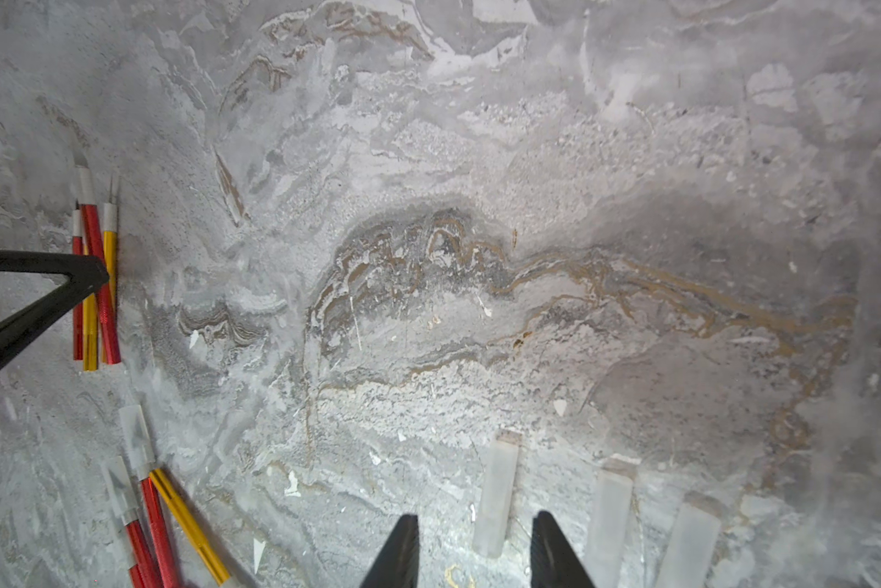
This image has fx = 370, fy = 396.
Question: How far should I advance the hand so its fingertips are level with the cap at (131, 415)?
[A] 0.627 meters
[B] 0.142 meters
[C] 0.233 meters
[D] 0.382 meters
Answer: [B]

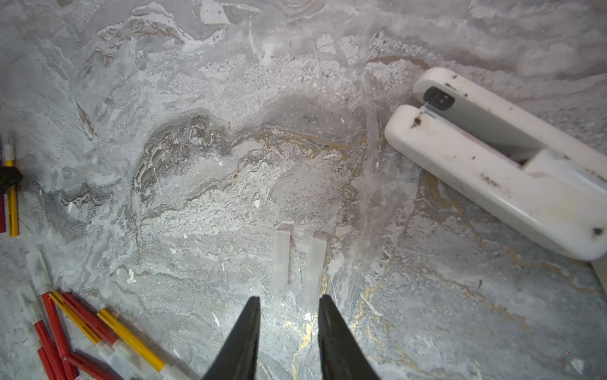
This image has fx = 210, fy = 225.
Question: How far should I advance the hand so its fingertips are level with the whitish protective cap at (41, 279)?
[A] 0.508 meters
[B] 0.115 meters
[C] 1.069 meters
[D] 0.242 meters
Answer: [B]

